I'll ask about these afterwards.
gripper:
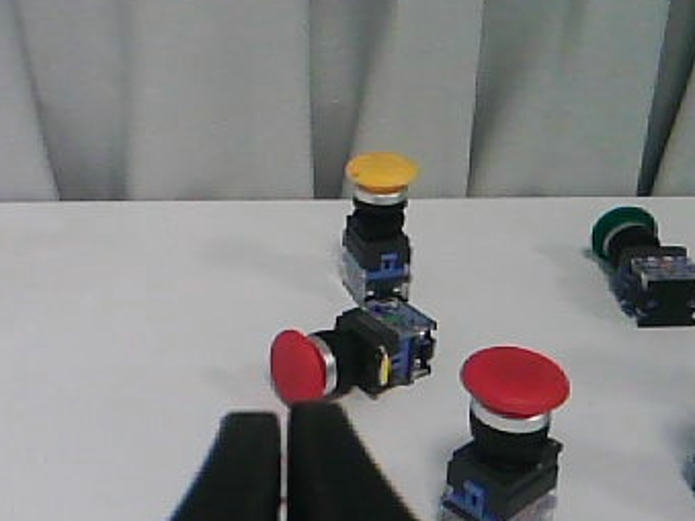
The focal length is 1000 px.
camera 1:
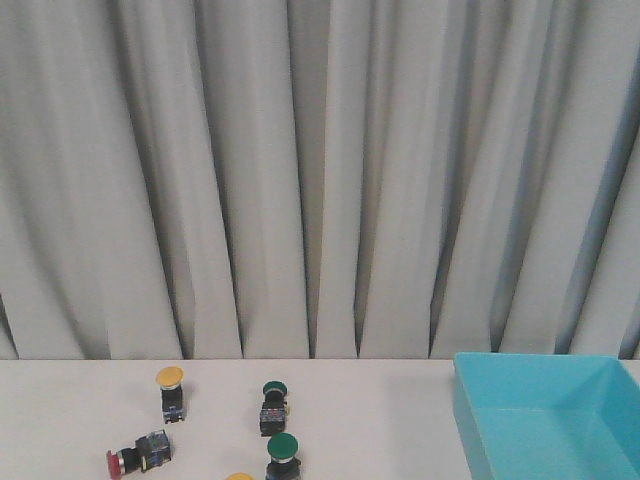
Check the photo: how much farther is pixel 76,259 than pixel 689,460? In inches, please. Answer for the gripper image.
about 5.4 inches
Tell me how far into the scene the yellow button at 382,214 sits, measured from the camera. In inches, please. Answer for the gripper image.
about 21.0 inches
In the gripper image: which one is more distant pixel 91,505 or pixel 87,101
pixel 87,101
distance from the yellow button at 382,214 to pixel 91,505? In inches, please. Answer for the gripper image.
about 8.4 inches
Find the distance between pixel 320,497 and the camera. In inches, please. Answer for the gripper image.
about 3.7 inches
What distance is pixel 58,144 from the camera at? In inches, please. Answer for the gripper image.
about 25.9 inches
